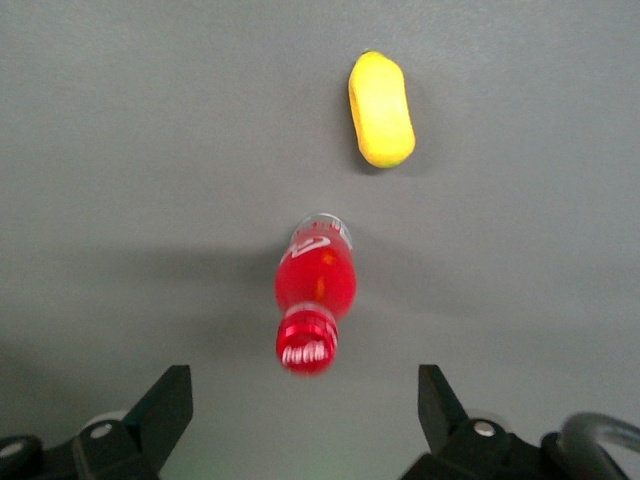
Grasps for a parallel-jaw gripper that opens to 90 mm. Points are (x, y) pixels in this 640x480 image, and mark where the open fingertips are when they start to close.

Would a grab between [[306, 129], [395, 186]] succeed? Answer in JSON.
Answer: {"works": false, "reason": "slips"}

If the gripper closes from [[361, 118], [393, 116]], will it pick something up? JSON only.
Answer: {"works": false, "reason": "too_narrow"}

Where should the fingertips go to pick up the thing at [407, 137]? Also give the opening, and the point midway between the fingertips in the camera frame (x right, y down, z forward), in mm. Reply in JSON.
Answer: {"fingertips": [[339, 121], [413, 104]], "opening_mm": 60, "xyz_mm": [41, -101, 305]}

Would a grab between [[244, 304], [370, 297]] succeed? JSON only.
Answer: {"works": true}

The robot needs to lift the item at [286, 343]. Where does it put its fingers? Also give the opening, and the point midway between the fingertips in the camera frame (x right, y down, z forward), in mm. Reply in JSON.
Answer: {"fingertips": [[263, 282], [358, 345]], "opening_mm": 58, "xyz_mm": [-6, 37, 192]}

